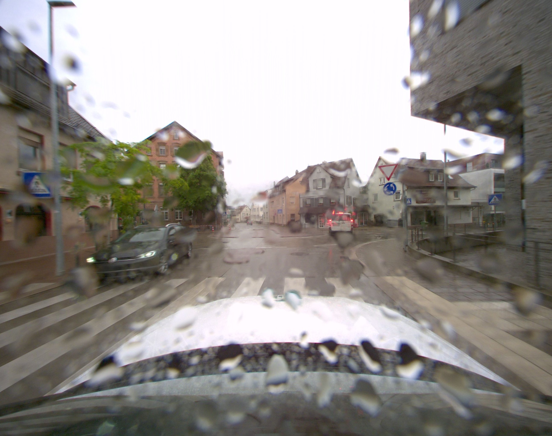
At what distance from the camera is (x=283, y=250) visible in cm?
953

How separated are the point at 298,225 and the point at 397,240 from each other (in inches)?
1005

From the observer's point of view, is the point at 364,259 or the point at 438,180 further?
the point at 438,180

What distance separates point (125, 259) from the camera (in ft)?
16.9

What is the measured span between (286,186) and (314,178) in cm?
995

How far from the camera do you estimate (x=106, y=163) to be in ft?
28.5

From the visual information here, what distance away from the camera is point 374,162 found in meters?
9.26

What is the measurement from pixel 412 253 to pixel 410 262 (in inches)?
77.7

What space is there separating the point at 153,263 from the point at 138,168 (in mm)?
5001

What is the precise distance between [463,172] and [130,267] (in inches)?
1848

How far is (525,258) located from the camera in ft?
17.9

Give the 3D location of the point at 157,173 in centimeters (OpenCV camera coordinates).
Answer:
(-597, -208, 1011)

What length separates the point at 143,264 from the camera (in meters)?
5.38

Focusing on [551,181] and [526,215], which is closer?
[551,181]

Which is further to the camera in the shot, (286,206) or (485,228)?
(286,206)

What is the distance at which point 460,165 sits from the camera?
37840 mm

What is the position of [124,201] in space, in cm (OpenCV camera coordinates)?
(-663, -63, 880)

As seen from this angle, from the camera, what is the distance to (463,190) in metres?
29.1

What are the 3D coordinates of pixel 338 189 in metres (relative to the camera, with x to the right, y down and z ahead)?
(7.85, -3.66, 27.89)

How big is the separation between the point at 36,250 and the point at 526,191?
59.3 ft

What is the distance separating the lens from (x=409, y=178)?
27695mm

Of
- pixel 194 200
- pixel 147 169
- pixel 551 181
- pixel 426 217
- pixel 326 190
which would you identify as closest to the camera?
pixel 551 181

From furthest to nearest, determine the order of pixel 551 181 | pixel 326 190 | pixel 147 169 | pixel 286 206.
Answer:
pixel 286 206, pixel 326 190, pixel 147 169, pixel 551 181
